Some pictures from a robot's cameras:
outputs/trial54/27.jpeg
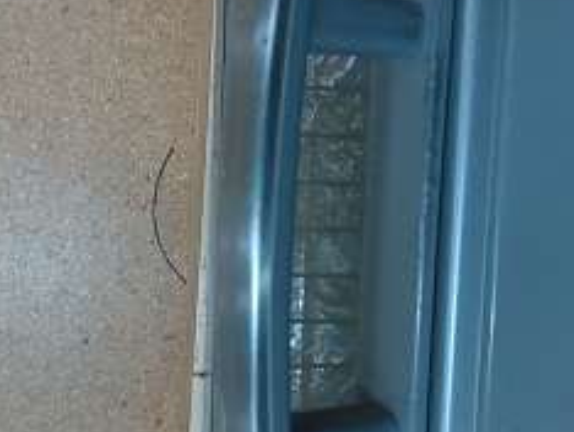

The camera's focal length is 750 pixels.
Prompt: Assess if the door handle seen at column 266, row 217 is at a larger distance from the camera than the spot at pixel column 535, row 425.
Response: no

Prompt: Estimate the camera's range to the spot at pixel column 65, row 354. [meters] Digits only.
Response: 0.408

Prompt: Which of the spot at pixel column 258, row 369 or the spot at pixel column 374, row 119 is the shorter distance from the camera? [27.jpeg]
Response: spot at pixel column 258, row 369

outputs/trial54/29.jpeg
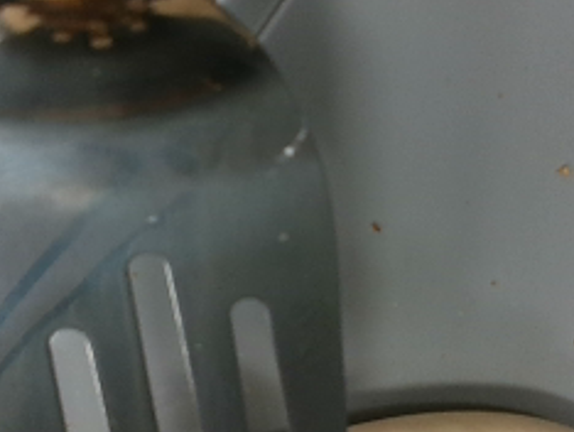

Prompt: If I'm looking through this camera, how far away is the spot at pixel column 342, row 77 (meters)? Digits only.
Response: 0.134

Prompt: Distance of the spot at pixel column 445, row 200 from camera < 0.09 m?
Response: no

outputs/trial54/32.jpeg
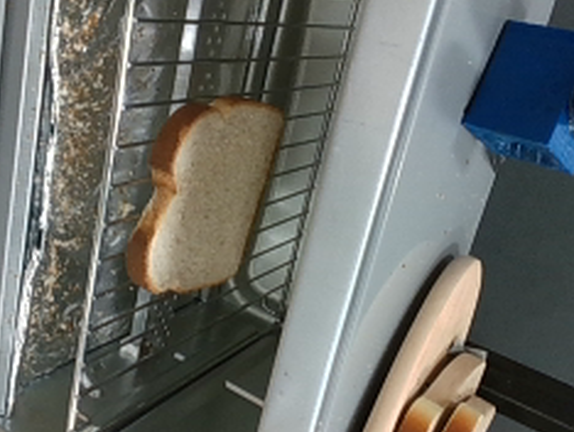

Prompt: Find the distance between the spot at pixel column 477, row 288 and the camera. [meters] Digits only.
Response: 0.427

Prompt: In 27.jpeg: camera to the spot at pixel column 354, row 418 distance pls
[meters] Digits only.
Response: 0.192

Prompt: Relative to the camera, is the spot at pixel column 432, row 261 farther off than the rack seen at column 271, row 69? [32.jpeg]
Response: no

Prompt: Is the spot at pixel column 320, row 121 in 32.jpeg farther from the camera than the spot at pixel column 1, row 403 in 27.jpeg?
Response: yes

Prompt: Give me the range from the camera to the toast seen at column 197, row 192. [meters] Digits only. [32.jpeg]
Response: 0.358

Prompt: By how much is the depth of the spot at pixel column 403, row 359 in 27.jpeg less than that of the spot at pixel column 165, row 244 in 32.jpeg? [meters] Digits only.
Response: 0.158

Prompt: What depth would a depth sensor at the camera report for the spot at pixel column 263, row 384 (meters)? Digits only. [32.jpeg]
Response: 0.468

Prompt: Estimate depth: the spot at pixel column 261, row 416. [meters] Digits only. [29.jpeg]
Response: 0.154

